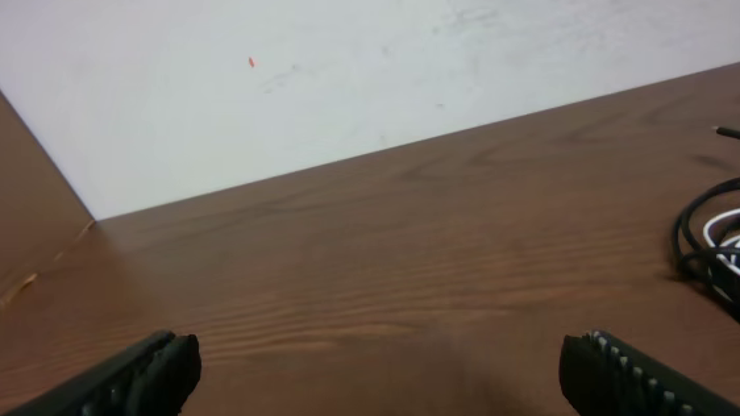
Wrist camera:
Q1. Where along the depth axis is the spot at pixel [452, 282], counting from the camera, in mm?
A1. 352 mm

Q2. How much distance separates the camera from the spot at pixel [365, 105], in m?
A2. 0.591 m

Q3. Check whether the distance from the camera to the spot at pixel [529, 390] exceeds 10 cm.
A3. Yes

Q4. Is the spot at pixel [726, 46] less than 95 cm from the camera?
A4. Yes

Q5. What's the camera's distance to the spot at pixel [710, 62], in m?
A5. 0.548 m

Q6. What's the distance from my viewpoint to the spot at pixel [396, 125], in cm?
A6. 60.5 cm

